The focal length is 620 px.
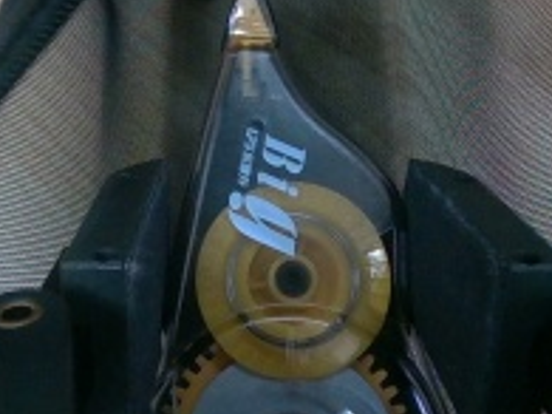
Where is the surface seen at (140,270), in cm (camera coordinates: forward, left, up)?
(7.6, 1.7, -0.8)

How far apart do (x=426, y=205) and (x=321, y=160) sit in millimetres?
17

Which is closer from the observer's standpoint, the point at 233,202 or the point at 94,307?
the point at 94,307

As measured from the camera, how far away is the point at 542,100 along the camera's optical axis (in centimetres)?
15.4

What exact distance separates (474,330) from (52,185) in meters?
0.10

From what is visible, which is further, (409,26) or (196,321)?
(409,26)

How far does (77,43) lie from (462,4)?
0.10 meters

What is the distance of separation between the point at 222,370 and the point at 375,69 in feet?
0.29

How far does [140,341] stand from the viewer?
0.251 feet

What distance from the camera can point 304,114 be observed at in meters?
0.10

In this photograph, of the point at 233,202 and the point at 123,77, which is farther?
the point at 123,77

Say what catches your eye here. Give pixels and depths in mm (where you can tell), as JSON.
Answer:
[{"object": "black mesh pouch", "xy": [52, 86]}, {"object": "correction-tape dispenser", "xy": [278, 270], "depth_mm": 91}]

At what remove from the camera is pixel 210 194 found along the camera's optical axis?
0.304 ft

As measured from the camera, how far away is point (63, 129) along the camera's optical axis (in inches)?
5.50

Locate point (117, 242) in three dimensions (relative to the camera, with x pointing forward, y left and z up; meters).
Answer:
(0.076, 0.020, -0.004)

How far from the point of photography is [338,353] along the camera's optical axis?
0.292 feet

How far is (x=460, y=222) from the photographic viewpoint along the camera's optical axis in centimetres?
8.3

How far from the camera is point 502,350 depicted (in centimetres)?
7.6
